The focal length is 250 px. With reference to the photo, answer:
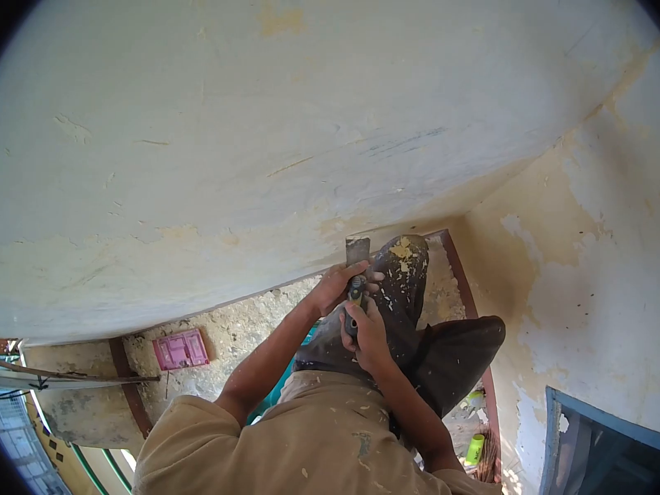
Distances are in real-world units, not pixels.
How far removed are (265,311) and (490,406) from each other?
3.516 ft

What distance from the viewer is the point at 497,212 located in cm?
52.2

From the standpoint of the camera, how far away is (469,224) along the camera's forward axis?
0.694 metres

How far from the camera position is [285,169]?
0.620 ft

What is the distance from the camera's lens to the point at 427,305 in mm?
941

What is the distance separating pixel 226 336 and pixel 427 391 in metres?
0.855

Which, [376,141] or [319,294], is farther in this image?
[319,294]

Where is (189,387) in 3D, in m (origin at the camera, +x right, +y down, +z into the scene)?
(-0.686, 0.670, 0.949)

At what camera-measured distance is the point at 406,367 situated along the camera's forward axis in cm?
45.5

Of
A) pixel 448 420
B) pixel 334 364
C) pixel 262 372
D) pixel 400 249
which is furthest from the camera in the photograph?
pixel 448 420

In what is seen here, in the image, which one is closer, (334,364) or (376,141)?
(376,141)

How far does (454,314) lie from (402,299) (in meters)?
0.557

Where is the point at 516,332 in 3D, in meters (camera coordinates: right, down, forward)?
(0.530, 0.243, 0.546)

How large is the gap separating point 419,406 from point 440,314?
65.9cm

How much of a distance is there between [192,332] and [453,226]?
1.166 meters

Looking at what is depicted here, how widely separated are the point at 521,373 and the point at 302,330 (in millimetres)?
679

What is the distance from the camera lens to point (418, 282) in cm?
55.2

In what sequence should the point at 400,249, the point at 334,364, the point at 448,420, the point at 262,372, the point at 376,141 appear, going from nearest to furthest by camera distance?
the point at 376,141 < the point at 262,372 < the point at 334,364 < the point at 400,249 < the point at 448,420

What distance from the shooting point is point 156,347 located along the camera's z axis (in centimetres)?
97.4

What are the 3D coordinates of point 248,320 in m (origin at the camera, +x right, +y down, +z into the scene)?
(-0.342, 0.303, 0.987)

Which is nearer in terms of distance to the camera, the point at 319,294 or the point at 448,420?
the point at 319,294

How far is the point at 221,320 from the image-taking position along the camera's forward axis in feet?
3.275

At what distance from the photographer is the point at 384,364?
1.113 feet
